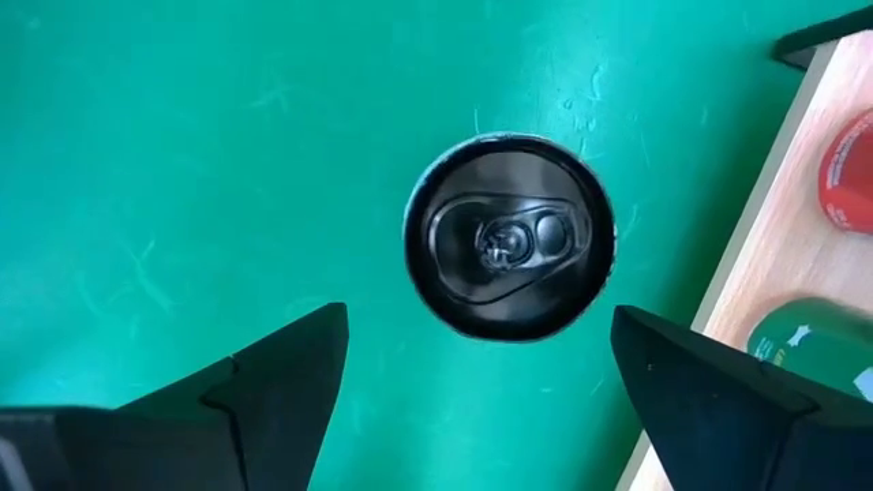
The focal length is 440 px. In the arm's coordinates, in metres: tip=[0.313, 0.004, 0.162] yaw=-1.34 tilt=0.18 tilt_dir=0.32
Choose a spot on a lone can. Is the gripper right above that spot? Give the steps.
Lone can: at (509, 254)
Where the gripper would land: (481, 308)
Offset right in the image ≈ 0.007 m
Offset up in the image ≈ 0.016 m
Image right, in the arm's axes = (cos(yaw), sin(yaw)) = (cos(-1.34), sin(-1.34)) = (0.229, -0.973)
Image up, in the arm's axes = (-sin(yaw), cos(yaw)) = (0.973, 0.229)
Move = offset right × image right + offset up × image up = 0.007 × (0.229, -0.973) + 0.016 × (0.973, 0.229) = (0.017, -0.003) m
New position = tip + move = (0.313, 0.004) + (0.017, -0.003) = (0.330, 0.001) m
Length of the move = √(0.017² + (-0.003)²) = 0.017 m
Lined up (within 0.02 m)? 0.017 < 0.02, so yes
